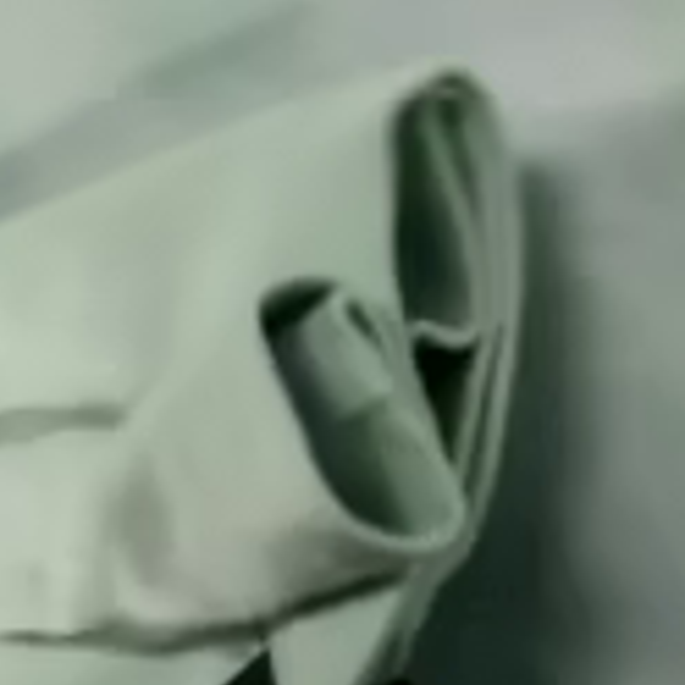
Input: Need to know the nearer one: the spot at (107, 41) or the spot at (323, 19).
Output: The spot at (323, 19).
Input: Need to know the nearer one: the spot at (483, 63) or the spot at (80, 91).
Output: The spot at (483, 63).
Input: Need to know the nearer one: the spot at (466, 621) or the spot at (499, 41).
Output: The spot at (499, 41).
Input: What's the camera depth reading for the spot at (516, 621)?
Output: 173 mm.
